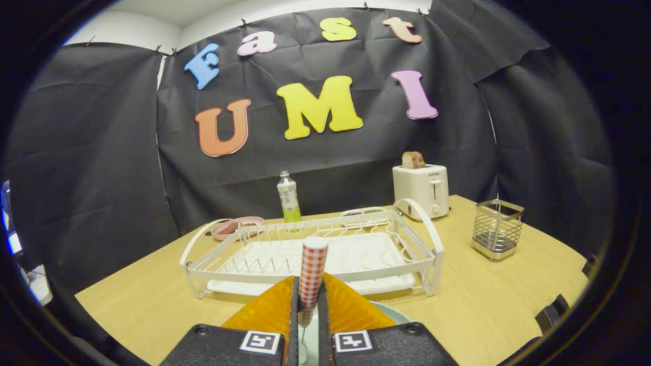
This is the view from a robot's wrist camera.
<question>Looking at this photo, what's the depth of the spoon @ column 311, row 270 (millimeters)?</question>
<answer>105 mm, roughly.</answer>
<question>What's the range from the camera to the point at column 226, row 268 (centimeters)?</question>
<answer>Close to 39.0 cm.</answer>
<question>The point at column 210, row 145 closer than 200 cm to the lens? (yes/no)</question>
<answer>Yes.</answer>
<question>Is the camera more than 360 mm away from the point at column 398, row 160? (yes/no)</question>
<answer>Yes.</answer>
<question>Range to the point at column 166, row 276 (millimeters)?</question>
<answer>About 340 mm from the camera.</answer>
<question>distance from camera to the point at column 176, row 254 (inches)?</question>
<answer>Roughly 19.2 in from the viewpoint.</answer>
